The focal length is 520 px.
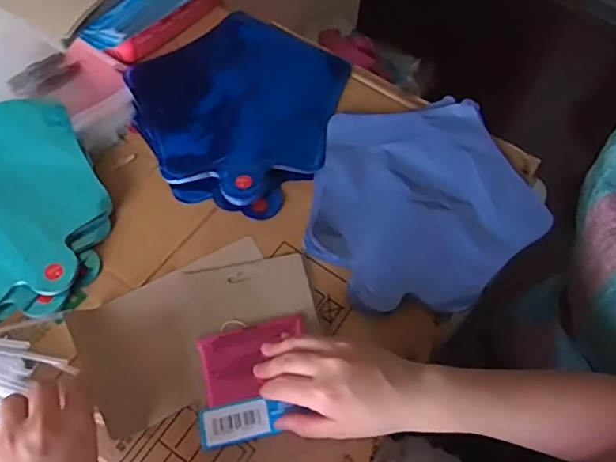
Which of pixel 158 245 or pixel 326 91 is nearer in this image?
pixel 158 245

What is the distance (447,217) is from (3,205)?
1.425 feet

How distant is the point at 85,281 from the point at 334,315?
0.229 m

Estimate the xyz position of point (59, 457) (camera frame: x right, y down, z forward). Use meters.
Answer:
(-0.157, 0.143, 0.335)

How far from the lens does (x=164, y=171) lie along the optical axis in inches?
21.11

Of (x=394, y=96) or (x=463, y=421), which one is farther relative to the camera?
(x=394, y=96)

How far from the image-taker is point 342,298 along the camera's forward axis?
0.488 meters

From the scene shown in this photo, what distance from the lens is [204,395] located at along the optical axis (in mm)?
438

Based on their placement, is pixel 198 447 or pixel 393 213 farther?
pixel 393 213

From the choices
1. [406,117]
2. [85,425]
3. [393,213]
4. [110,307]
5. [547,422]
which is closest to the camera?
[85,425]

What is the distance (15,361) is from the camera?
1.419 feet

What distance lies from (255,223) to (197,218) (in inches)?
2.23

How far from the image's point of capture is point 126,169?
547mm

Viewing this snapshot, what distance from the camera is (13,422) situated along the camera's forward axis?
0.345 meters

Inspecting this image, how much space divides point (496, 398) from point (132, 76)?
49.7 cm

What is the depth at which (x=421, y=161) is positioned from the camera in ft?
1.837

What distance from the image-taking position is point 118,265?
19.34 inches

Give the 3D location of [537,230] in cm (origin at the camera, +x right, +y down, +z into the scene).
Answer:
(23.5, 0.0, 53.2)

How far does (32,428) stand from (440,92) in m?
1.043

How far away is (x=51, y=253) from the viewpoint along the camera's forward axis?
47.6 centimetres

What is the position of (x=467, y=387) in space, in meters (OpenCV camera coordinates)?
(0.122, 0.119, 0.396)

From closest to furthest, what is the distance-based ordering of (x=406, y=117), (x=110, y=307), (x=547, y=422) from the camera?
(x=547, y=422) < (x=110, y=307) < (x=406, y=117)

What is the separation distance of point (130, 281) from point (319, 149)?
9.12 inches
